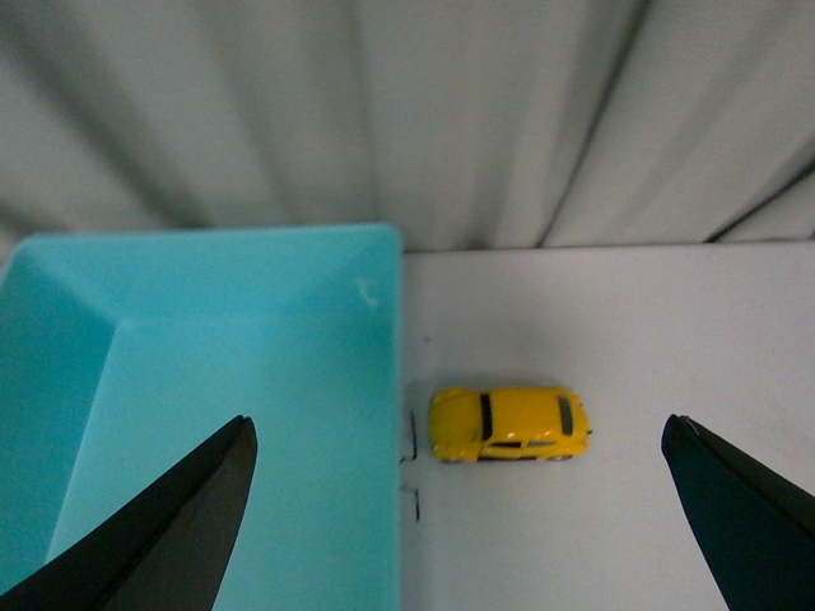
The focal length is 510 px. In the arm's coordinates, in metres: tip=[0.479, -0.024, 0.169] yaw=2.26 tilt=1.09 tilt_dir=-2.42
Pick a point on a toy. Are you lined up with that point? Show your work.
Toy: at (510, 424)
Going straight down, the gripper lands at: (437, 563)
Offset right in the picture ≈ 0.045 m
Offset up in the picture ≈ 0.073 m
Picture right, in the arm's axes = (cos(yaw), sin(yaw)) = (cos(2.26), sin(2.26)) = (-0.636, 0.772)
Picture up, in the arm's axes = (-sin(yaw), cos(yaw)) = (-0.772, -0.636)
Move = offset right × picture right + offset up × picture up = 0.045 × (-0.636, 0.772) + 0.073 × (-0.772, -0.636) = (-0.085, -0.012) m
Target = tip + move = (0.479, -0.024) + (-0.085, -0.012) = (0.394, -0.036) m
Distance to move = √((-0.085)² + (-0.012)²) = 0.086 m
Lined up (within 0.02 m)? 0.086 ≥ 0.02, so no
